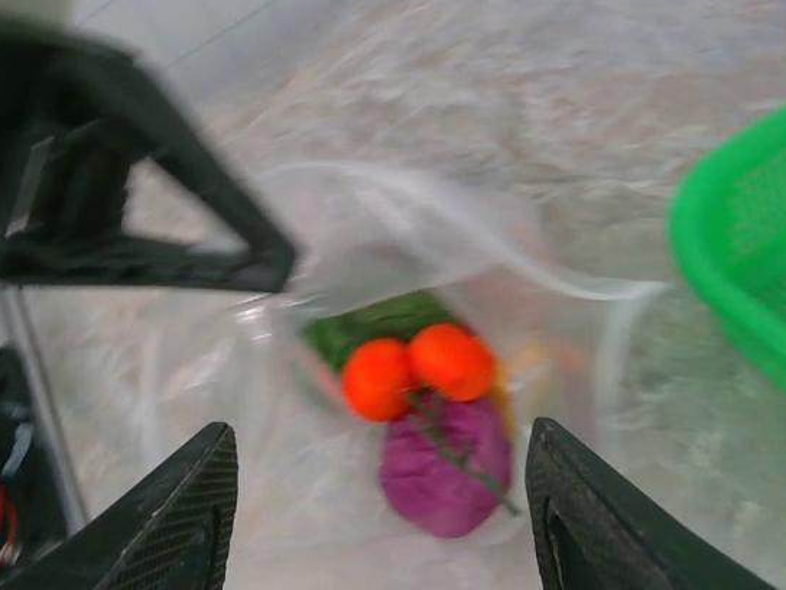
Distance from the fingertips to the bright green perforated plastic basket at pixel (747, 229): 12.9 in.
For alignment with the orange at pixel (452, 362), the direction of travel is right.
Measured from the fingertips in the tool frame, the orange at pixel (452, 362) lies 1.4 in right, 3.7 in down and 5.8 in forward.
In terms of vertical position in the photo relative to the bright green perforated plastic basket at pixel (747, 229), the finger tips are further down.
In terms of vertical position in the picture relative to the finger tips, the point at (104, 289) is further up.
